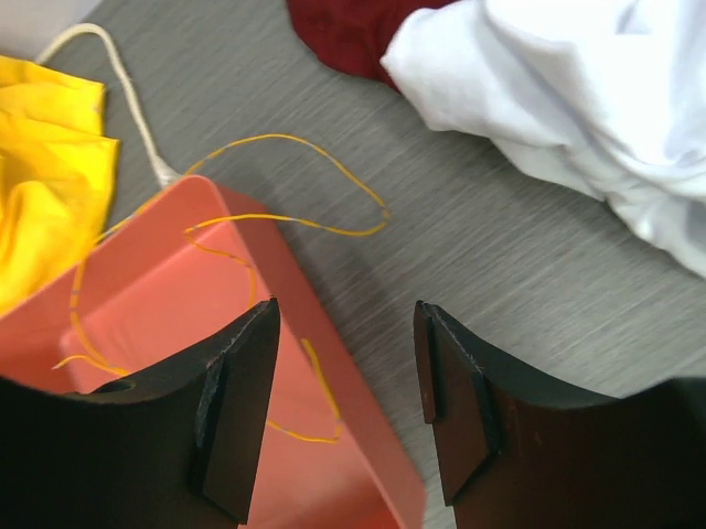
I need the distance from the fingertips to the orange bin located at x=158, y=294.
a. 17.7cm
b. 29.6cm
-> a. 17.7cm
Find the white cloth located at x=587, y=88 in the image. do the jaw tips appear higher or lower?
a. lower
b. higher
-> a. lower
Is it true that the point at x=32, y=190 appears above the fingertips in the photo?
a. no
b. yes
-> b. yes
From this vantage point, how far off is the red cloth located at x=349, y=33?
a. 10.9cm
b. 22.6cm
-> b. 22.6cm
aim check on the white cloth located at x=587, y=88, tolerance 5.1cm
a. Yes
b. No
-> b. No
